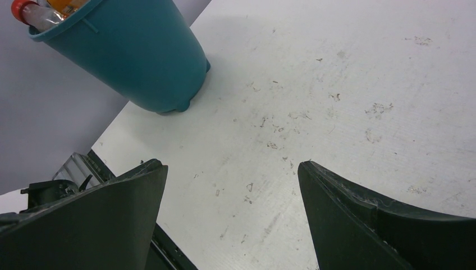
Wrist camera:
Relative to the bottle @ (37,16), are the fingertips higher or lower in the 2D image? Lower
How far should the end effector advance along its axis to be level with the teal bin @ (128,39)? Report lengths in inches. 10.8 inches
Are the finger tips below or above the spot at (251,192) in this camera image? Above
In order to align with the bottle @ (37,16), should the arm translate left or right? Left
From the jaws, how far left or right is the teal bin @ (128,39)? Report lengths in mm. Left: 164 millimeters
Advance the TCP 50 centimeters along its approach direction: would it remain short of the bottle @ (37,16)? No
